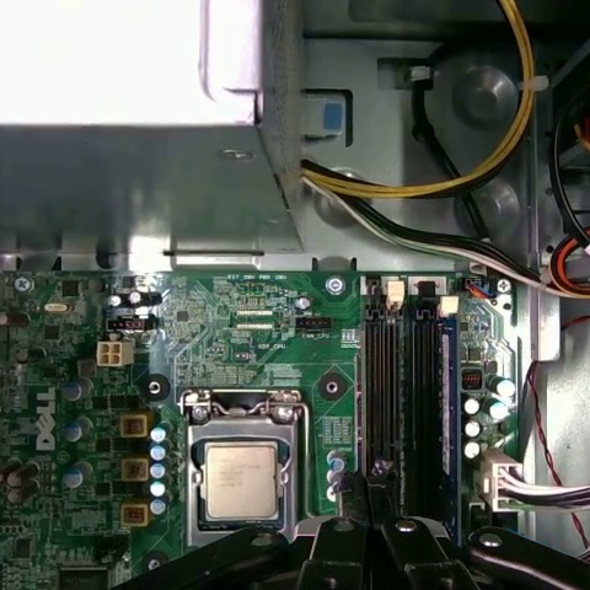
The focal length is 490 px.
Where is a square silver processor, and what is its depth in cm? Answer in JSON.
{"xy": [240, 470], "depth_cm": 20.1}
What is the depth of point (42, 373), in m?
0.21
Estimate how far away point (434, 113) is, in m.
0.22
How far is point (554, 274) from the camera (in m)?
0.19
